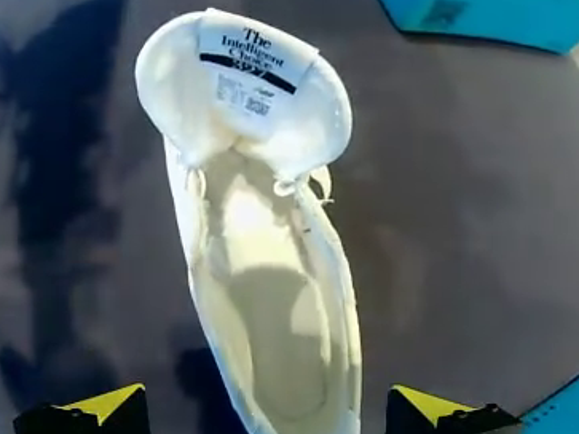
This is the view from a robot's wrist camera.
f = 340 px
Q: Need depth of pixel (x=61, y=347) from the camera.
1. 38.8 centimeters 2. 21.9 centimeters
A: 2. 21.9 centimeters
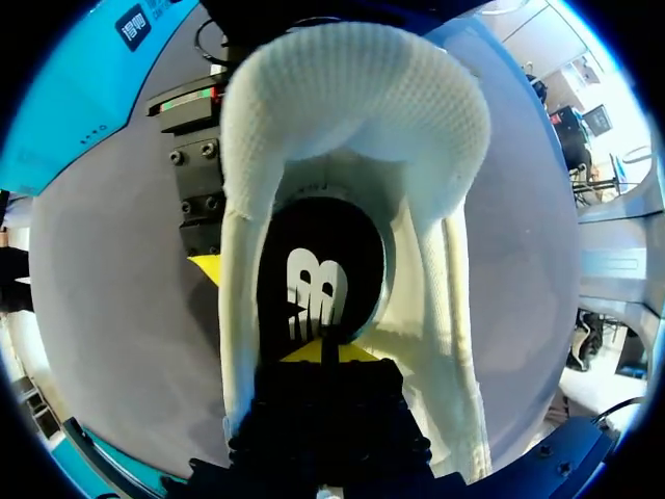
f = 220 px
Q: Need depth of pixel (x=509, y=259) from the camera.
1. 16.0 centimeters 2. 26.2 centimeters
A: 1. 16.0 centimeters
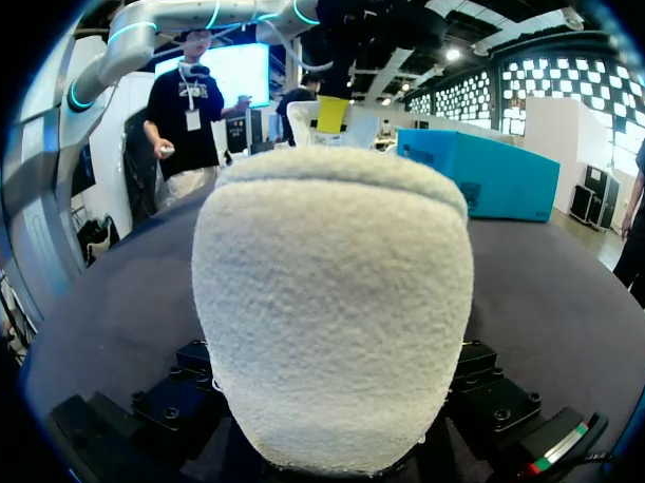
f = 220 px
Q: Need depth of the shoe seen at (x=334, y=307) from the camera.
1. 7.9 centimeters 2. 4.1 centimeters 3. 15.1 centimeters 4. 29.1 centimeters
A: 2. 4.1 centimeters
